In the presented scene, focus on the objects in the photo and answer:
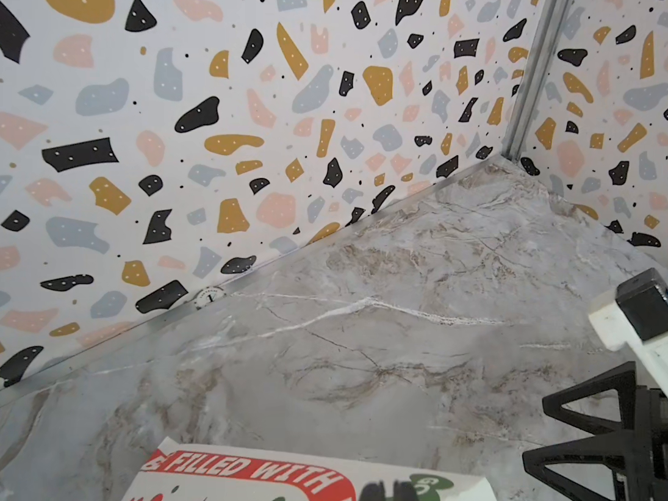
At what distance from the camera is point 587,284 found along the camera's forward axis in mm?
542

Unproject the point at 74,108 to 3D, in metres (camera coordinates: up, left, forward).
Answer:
(0.110, 0.213, 0.392)

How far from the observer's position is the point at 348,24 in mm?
480

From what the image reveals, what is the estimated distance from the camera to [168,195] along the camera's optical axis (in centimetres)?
48.1

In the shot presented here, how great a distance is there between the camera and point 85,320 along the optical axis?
51.0 centimetres

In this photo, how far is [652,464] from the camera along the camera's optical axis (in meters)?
0.208

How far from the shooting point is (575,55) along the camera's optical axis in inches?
25.18

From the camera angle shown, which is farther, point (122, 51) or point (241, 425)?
point (241, 425)

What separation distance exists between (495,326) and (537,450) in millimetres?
247

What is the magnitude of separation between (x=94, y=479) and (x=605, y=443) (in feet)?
1.443

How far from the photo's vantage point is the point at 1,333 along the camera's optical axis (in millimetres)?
467

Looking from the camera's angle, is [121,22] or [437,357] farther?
[437,357]

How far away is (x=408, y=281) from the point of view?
1.829 ft

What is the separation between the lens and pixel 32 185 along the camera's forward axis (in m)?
0.408

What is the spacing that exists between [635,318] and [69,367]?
1.850 feet

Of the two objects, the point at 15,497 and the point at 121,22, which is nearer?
the point at 121,22

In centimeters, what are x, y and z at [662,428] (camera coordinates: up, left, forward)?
(-10.2, -20.3, 21.7)

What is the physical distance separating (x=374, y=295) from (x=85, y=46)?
369 millimetres

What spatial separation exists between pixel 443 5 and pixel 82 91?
0.417 m

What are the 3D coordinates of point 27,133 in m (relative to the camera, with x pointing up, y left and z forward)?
(0.088, 0.245, 0.385)

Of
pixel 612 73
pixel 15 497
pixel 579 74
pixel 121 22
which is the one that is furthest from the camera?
pixel 579 74

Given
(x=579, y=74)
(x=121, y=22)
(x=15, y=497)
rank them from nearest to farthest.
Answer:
(x=121, y=22), (x=15, y=497), (x=579, y=74)

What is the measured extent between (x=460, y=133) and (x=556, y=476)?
0.559 m
